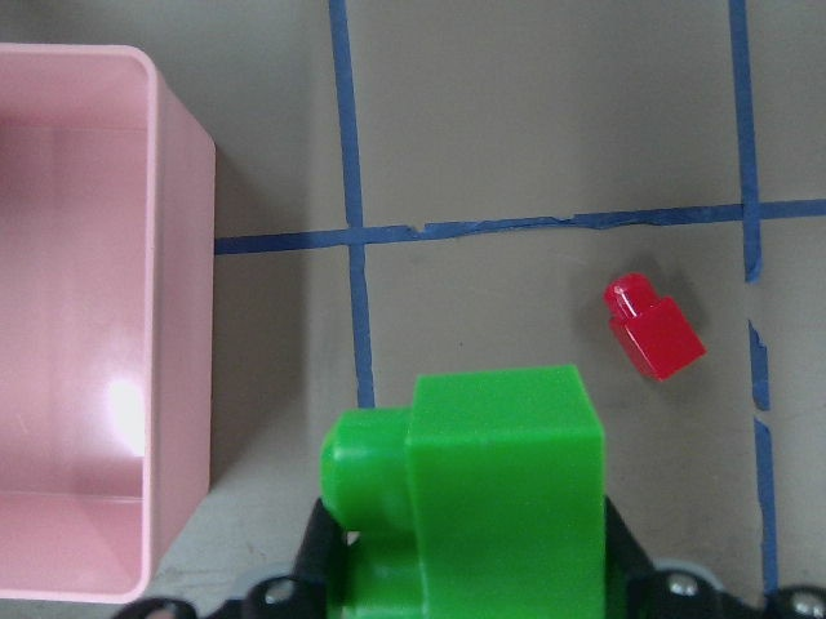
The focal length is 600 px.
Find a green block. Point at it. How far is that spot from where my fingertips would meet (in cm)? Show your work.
Where the fingertips would meet: at (460, 527), depth ≈ 16.0 cm
Green block: at (469, 489), depth ≈ 12.3 cm
Forward = object depth - fingertip depth = 12.3 - 16.0 = -3.7 cm
Right of the fingertips ≈ -0.1 cm
Down from the fingertips ≈ -2.1 cm
Distance = √(forward² + right² + down²) = √((-3.7)² + (-0.1)² + (-2.1)²) = 4.3 cm
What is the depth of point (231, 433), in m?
0.36
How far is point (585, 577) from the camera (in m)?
0.13
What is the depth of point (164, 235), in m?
0.27
